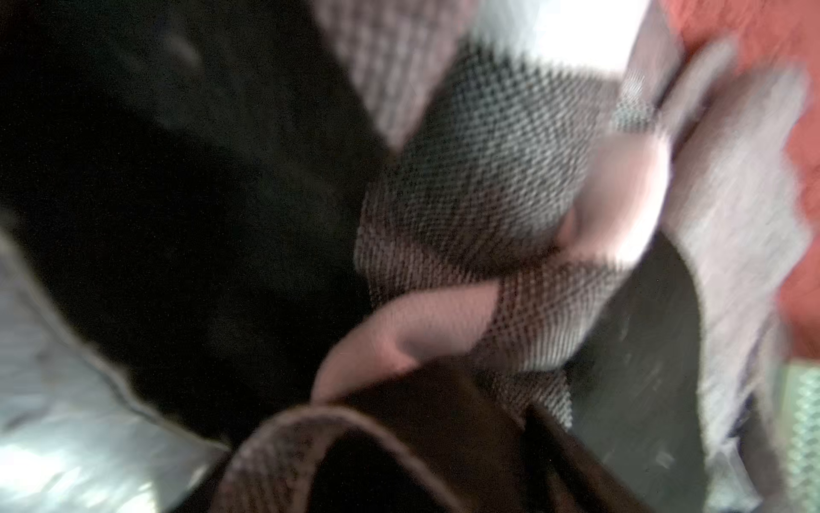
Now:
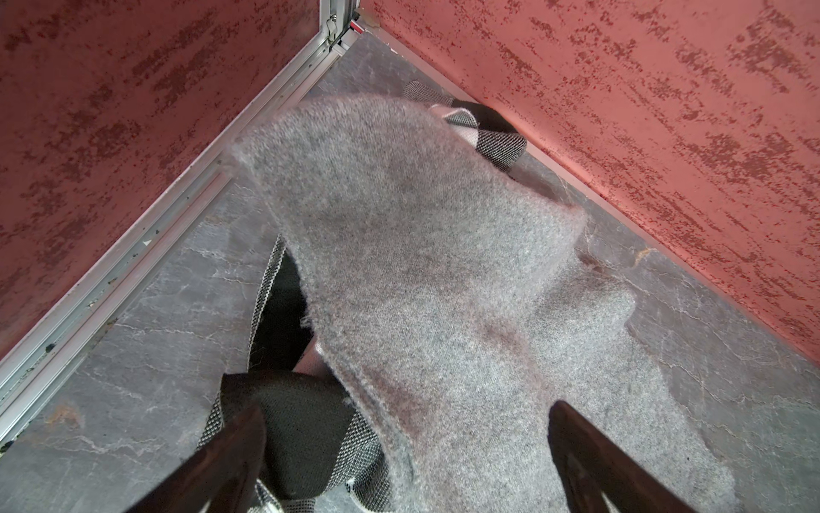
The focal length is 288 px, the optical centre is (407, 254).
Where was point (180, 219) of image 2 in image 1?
out of view
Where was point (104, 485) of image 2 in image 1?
out of view
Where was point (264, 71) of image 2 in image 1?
out of view
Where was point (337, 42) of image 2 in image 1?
out of view
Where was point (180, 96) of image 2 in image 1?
out of view
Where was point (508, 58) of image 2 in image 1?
out of view
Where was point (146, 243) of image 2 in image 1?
out of view
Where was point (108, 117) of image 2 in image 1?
out of view
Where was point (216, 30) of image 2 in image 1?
out of view
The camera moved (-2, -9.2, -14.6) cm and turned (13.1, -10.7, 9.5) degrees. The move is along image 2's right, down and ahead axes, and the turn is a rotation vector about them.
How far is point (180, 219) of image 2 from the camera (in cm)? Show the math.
Same point in image 1: out of view, so can't triangulate
Depth ≈ 25.9 cm
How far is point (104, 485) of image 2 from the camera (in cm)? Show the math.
Same point in image 1: out of view, so can't triangulate
Depth ≈ 18.3 cm
